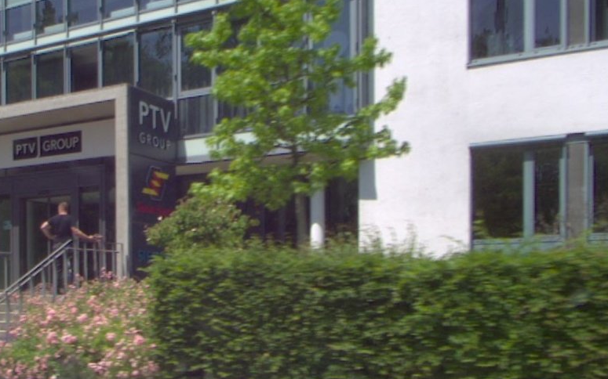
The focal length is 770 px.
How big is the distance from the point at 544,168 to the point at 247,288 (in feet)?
38.6

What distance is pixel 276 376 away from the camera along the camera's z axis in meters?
8.83

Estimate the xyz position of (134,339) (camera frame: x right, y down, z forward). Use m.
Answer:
(-2.19, 1.85, 9.69)

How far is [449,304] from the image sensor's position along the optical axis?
322 inches

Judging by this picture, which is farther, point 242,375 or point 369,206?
point 369,206

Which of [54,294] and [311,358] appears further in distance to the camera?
[54,294]

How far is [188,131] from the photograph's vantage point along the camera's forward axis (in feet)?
61.3

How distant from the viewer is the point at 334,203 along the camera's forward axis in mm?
18801

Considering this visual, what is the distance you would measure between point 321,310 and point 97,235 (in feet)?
24.7

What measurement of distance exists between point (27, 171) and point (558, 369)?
15.8m

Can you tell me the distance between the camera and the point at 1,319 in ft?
45.8

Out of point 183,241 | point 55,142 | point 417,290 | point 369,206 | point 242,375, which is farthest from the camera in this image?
point 55,142

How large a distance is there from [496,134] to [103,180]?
27.8 feet

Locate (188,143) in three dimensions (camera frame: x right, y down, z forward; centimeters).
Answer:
(-272, -105, 1817)

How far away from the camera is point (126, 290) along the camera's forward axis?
13504 millimetres

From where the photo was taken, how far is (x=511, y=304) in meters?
7.94

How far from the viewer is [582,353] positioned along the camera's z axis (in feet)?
25.3

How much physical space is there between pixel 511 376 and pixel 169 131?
11516 millimetres

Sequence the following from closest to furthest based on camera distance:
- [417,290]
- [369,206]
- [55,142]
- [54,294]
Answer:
[417,290], [54,294], [369,206], [55,142]

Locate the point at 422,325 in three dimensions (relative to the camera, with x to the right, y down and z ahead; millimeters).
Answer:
(1195, 1360, 8217)

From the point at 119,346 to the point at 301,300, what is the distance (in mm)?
2457

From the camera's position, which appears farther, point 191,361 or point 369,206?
point 369,206

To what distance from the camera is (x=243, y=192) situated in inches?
391
